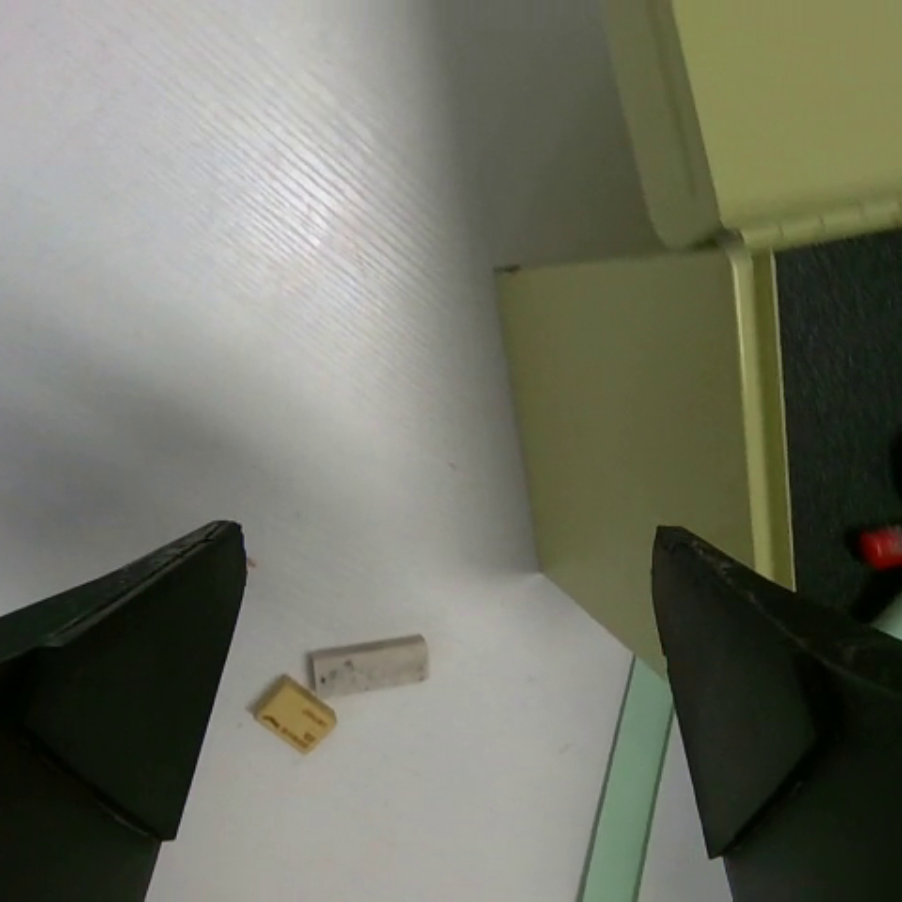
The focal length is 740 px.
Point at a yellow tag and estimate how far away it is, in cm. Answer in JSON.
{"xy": [294, 713], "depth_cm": 33.8}
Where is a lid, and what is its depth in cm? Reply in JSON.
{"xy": [833, 108], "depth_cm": 19.3}
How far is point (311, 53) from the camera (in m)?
0.295
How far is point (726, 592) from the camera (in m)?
0.105
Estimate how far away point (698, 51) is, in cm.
17.5
